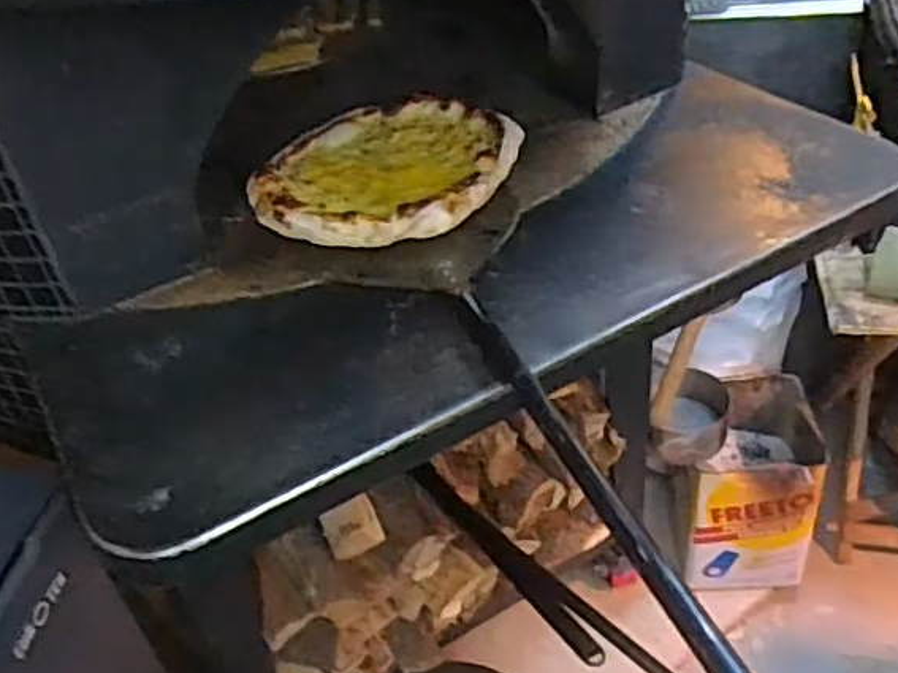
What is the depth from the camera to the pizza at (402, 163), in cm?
91.2
